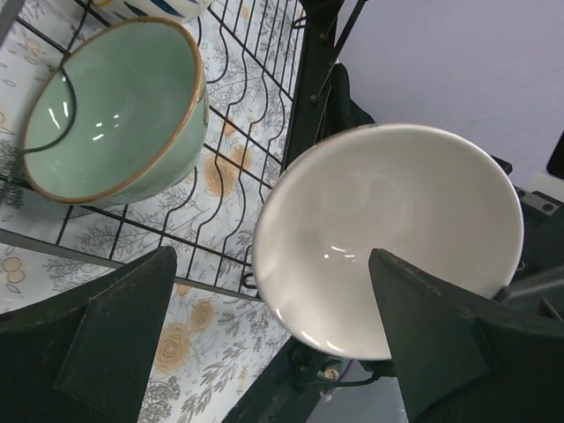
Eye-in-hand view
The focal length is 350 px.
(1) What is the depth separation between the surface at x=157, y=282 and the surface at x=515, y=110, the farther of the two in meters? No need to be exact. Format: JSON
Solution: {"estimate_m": 0.42}
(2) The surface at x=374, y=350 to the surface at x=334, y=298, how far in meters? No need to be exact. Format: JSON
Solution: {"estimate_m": 0.03}
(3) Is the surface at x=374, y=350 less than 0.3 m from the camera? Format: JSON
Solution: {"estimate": true}
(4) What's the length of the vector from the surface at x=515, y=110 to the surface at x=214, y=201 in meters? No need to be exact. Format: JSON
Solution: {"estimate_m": 0.51}
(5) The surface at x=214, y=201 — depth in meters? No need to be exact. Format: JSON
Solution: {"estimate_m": 0.35}
